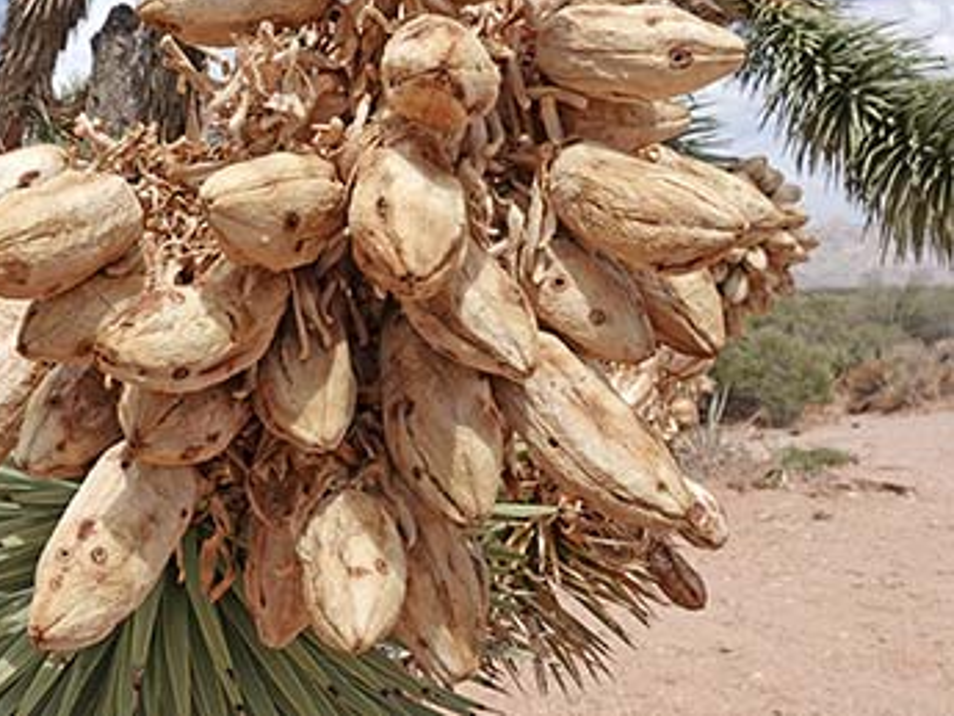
distance camera point 418,424
Answer:
Approximately 59.3 centimetres.
Estimate, in the real 3D scene, the distance from point 623,31 to the dried seed pod at 648,208.
Answer:
That's roughly 6.1 centimetres.
How far is point 623,31 from where the picture was taken?
Answer:
Roughly 60.4 centimetres from the viewpoint.
Less than 30 centimetres between the lens and the dried seed pod at 648,208? (yes/no)
Answer:
No.
How far does the camera sit from point 576,380?
Answer:
Estimated at 59.9 centimetres.
Camera distance of point 302,205?
Answer:
Somewhere near 58.8 centimetres.
